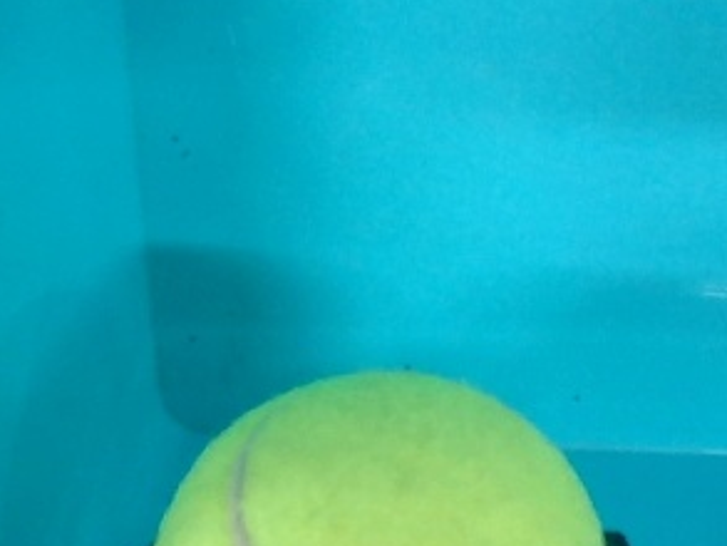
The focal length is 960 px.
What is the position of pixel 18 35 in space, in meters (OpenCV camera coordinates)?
(-0.054, -0.037, 0.155)

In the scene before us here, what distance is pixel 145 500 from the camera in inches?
8.56

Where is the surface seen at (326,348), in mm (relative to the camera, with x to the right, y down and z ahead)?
(-8, 17, 220)

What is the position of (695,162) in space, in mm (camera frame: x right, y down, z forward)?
(68, -23, 190)

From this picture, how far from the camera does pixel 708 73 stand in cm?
18.2

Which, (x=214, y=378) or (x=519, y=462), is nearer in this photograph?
(x=519, y=462)

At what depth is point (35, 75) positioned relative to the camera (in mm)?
161

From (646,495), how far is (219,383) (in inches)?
3.92

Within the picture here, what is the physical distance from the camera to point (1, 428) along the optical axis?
0.531 feet

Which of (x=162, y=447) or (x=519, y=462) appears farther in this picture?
(x=162, y=447)

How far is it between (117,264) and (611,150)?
0.336 ft

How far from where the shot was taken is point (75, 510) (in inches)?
7.43

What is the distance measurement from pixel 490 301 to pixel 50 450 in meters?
0.092

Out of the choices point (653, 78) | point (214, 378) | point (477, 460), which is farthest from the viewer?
point (214, 378)

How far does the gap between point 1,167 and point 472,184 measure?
0.295ft

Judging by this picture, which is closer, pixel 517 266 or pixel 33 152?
pixel 33 152

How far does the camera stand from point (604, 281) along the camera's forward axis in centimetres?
20.5

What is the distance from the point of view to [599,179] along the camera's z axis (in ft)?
0.637

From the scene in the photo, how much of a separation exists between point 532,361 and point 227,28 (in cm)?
9.7

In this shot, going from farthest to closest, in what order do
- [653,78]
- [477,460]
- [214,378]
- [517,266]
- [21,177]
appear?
[214,378] > [517,266] > [653,78] > [21,177] > [477,460]

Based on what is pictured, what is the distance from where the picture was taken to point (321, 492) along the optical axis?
4.74 inches

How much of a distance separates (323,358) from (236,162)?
5.0 cm

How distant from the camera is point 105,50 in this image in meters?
0.183
